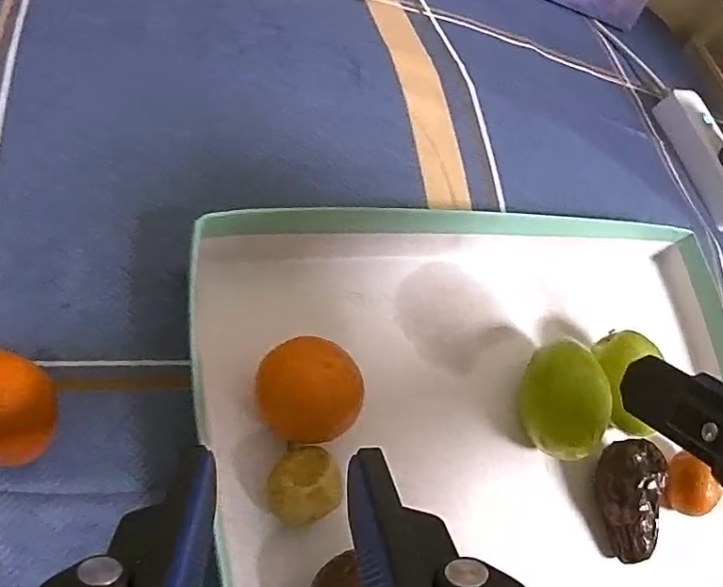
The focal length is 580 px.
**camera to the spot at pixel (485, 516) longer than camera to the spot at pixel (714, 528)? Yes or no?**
No

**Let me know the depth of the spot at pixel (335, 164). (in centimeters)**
24.6

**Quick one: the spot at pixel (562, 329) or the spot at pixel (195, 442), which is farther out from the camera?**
spot at pixel (562, 329)

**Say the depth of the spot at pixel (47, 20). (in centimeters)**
22.3

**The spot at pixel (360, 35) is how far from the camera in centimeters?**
29.1

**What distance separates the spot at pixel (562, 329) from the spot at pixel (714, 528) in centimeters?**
14.8

